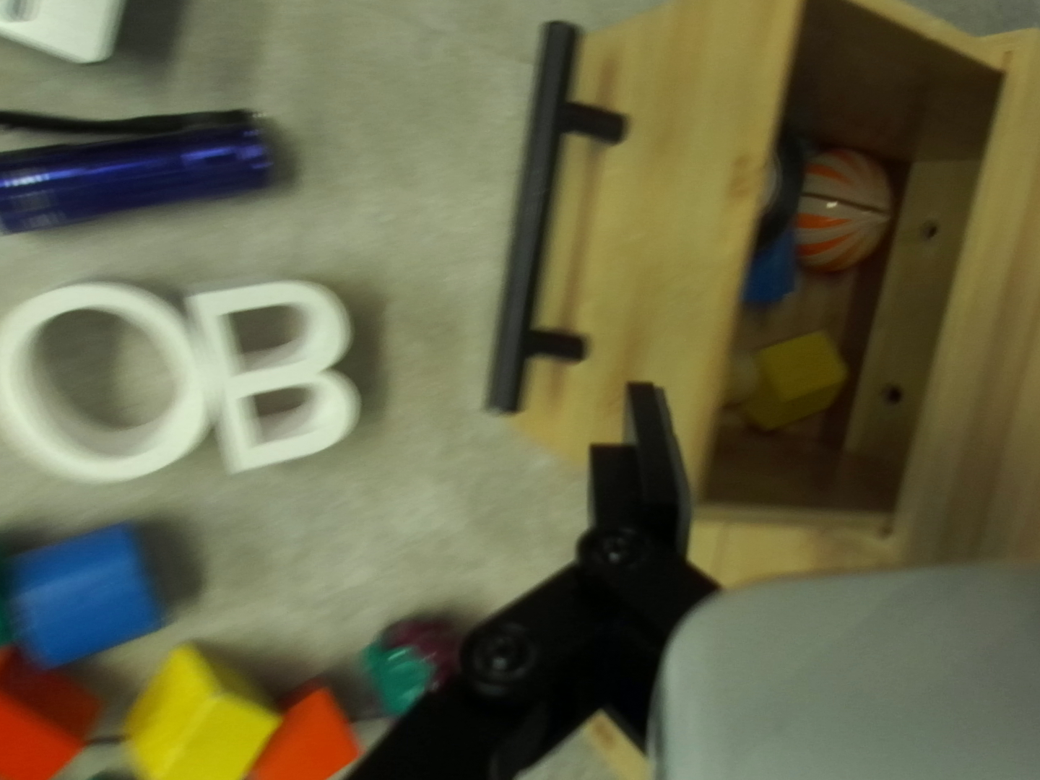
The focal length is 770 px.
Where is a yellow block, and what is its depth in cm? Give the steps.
Position in the image: (801, 364)
Opposite edges: (751, 396), (841, 360)
Span in the image = sqrt((841 - 751)^2 + (396 - 360)^2) = 97 px
Real span ≈ 4.9 cm
Depth = focal length * real span / span in the image = 770 * 4.9 / 97 = 38.9 cm
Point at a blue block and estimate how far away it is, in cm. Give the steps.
Position in the image: (83, 602)
Opposite edges: (60, 542), (98, 652)
Span in the image = sqrt((98 - 60)^2 + (652 - 542)^2) = 116 px
Real span ≈ 4.1 cm
Depth = focal length * real span / span in the image = 770 * 4.1 / 116 = 27.2 cm
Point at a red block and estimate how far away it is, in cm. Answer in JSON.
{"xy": [11, 721], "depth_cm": 26.3}
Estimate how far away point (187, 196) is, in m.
0.27
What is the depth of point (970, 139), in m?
0.31
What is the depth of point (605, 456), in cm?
13.7
